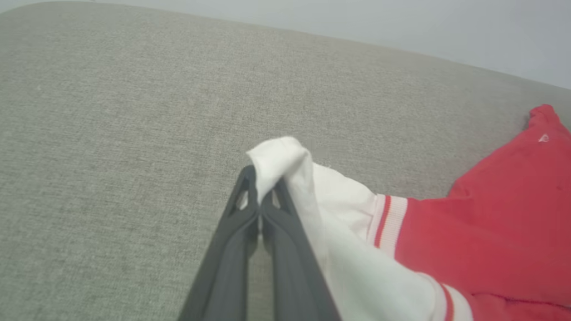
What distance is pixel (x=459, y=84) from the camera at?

Looks like 0.355 meters.

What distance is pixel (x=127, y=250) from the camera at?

Looks like 0.144 meters.

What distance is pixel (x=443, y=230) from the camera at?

Looks like 0.184 meters.

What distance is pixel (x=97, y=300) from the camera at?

Looks like 0.128 meters.

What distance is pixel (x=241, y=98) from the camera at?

Looks like 0.244 meters.

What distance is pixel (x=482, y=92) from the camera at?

Looks like 0.349 meters.

